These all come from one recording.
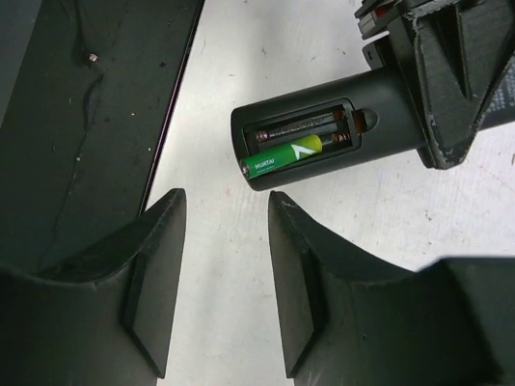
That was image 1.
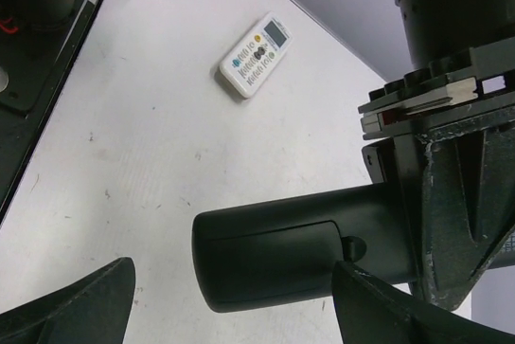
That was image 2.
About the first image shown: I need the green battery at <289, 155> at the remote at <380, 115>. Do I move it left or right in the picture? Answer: right
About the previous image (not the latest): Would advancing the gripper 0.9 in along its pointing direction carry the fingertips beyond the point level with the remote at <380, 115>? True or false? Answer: false
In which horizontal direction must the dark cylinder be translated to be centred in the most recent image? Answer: left
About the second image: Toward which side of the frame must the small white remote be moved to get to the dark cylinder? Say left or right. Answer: right
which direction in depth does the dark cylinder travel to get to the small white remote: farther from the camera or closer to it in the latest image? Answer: farther
